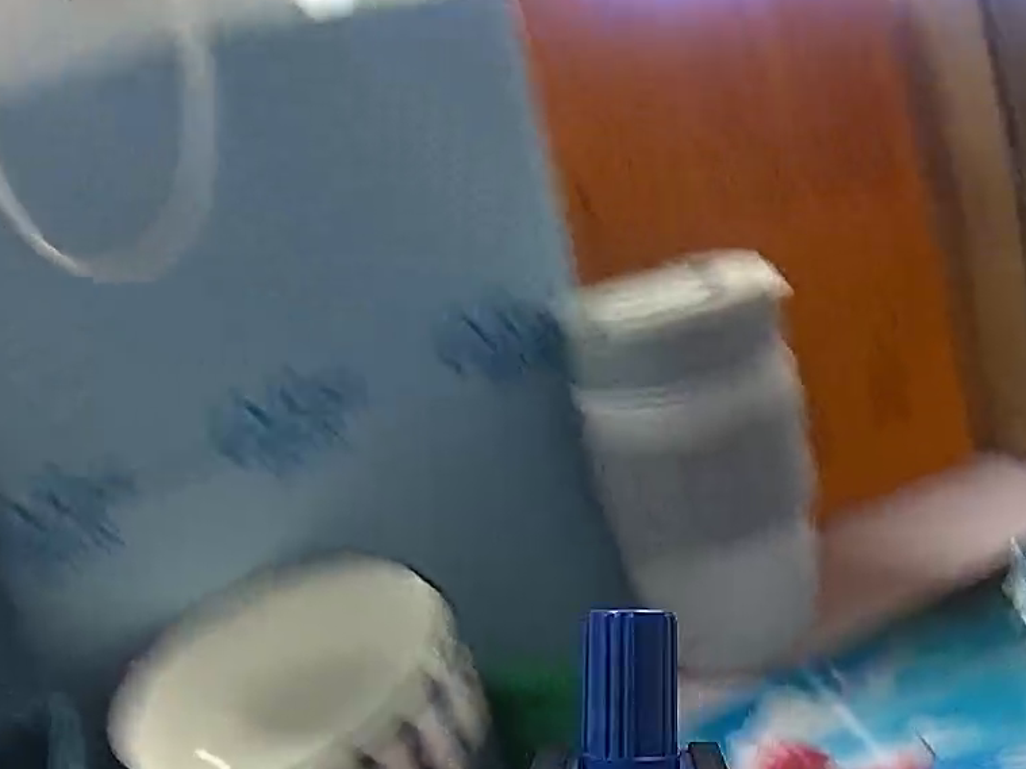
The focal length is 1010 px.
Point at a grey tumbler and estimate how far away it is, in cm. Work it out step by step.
Pixel: (704, 468)
Edge pixels: (595, 483), (812, 452)
Span in the image = √((812 - 595)² + (483 - 452)²) = 219 px
Physical span ≈ 8.0 cm
Distance = focal length · physical span / span in the image = 1010 · 8.0 / 219 = 36.9 cm
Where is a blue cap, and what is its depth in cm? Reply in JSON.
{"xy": [626, 711], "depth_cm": 11.4}
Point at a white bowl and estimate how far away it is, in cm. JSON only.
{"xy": [292, 711], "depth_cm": 29.7}
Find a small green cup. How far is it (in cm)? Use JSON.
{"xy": [538, 698], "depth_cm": 33.1}
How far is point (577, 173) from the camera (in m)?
0.413
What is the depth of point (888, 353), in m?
0.491
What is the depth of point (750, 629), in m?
0.378
